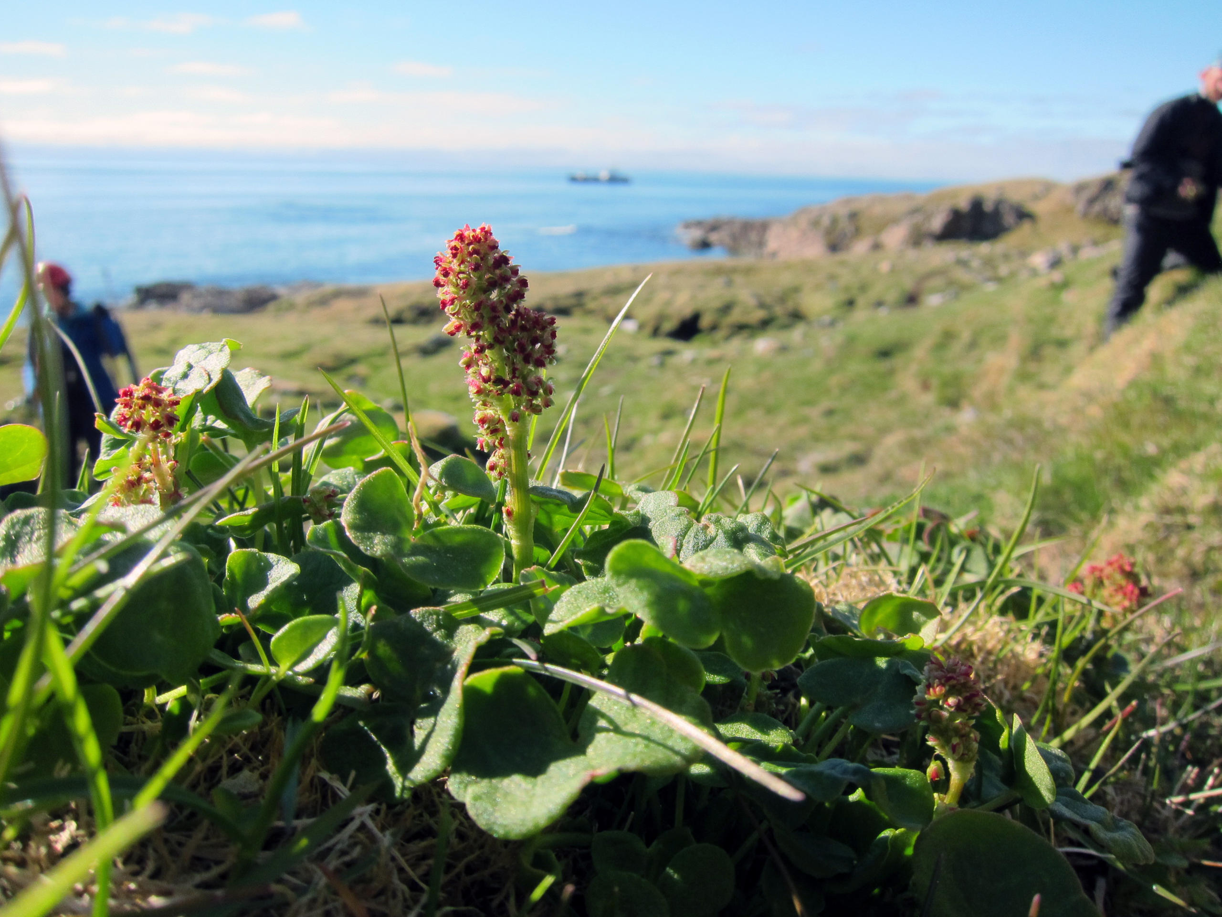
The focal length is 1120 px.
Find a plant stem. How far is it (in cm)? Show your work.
Pixel: (520, 499)
Edge pixels: (516, 423), (517, 580)
Span in the image = sqrt((517 - 516)**2 + (580 - 423)**2) = 157 px
Actual span ~ 2.9 cm
Depth = focal length * actual span / span in the image = 1120 * 2.9 / 157 = 20.7 cm
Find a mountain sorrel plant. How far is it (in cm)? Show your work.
Pixel: (499, 365)
Edge pixels: (477, 230), (533, 560)
Span in the image = sqrt((533 - 477)**2 + (560 - 230)**2) = 335 px
Actual span ~ 5.8 cm
Depth = focal length * actual span / span in the image = 1120 * 5.8 / 335 = 19.4 cm
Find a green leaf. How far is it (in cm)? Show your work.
Pixel: (540, 745)
Edge pixels: (450, 784), (701, 681)
Span in the image = sqrt((701 - 450)**2 + (784 - 681)**2) = 271 px
Actual span ~ 4.1 cm
Depth = focal length * actual span / span in the image = 1120 * 4.1 / 271 = 16.9 cm
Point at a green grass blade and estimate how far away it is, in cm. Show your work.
Pixel: (584, 382)
Edge pixels: (538, 477), (650, 274)
Span in the image = sqrt((650 - 538)**2 + (477 - 274)**2) = 232 px
Actual span ~ 5.1 cm
Depth = focal length * actual span / span in the image = 1120 * 5.1 / 232 = 24.6 cm
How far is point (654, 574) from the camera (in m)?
0.174
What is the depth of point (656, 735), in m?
0.167
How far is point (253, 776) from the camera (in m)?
0.177
